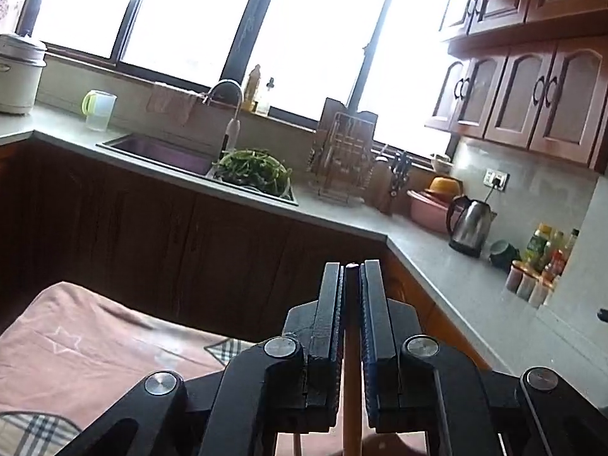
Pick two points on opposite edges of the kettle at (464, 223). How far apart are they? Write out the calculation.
Physical span ≈ 19.6 cm
Edges: (446, 216), (488, 233)
Apparent span = √((488 − 446)² + (233 − 216)²) = 45 px
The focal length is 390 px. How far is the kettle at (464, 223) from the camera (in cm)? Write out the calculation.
Distance = focal length × physical span ÷ apparent span = 390 × 19.6 ÷ 45 = 169.9 cm
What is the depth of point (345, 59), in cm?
208.6
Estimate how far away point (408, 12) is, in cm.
211.7
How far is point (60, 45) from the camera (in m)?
1.674
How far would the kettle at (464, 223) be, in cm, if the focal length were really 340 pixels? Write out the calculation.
Distance = focal length × physical span ÷ apparent span = 340 × 19.6 ÷ 45 = 148.1 cm
